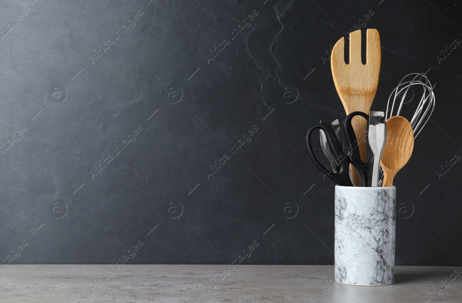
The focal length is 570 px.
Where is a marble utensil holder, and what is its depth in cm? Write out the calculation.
Location: (364, 235)
Opposite edges: (364, 285), (365, 187)
Apparent size = √((365 - 364)² + (285 - 187)²) = 98 px
Actual size ≈ 14.5 cm
Distance from the camera = focal length × actual size / apparent size = 570 × 14.5 / 98 = 84.3 cm
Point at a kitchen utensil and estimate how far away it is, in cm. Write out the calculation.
Location: (357, 80)
Opposite edges: (357, 31), (357, 183)
Apparent size = 183 - 31 = 152 px
Actual size ≈ 23.9 cm
Distance from the camera = focal length × actual size / apparent size = 570 × 23.9 / 152 = 89.6 cm
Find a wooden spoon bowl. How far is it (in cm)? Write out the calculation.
Location: (397, 147)
Opposite edges: (388, 186), (403, 116)
Apparent size = √((403 - 388)² + (186 - 116)²) = 72 px
Actual size ≈ 10.8 cm
Distance from the camera = focal length × actual size / apparent size = 570 × 10.8 / 72 = 85.5 cm
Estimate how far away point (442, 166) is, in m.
1.00
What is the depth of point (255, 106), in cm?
101.4
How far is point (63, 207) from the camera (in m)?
1.00
